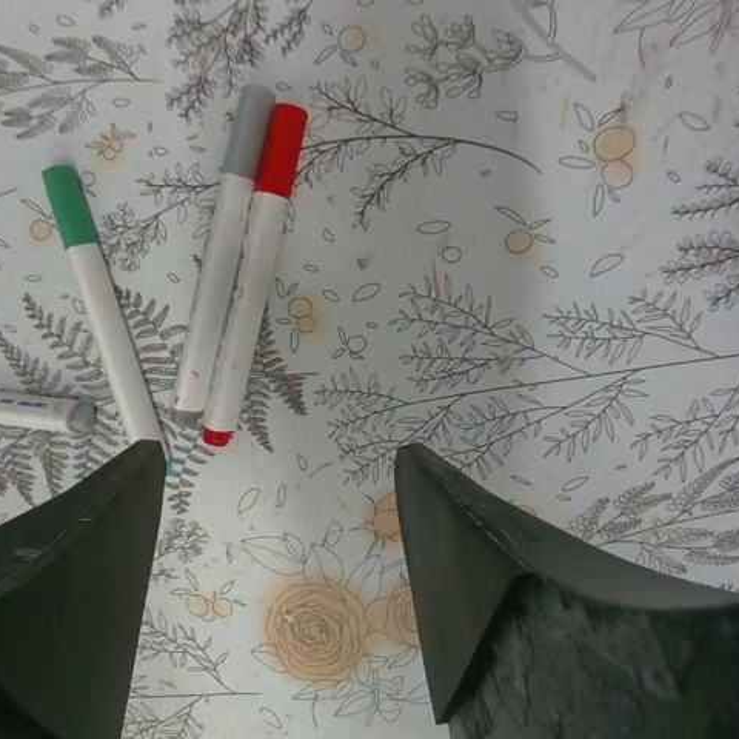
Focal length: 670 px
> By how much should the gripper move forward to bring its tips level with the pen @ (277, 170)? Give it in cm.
12.1
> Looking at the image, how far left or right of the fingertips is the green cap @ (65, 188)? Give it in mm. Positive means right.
-79
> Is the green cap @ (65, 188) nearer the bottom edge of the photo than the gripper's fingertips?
Nope
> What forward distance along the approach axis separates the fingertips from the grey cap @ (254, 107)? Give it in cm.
13.6
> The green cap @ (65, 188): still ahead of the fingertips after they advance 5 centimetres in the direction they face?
Yep
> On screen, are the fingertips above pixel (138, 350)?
Nope
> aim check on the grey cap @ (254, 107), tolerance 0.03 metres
Yep
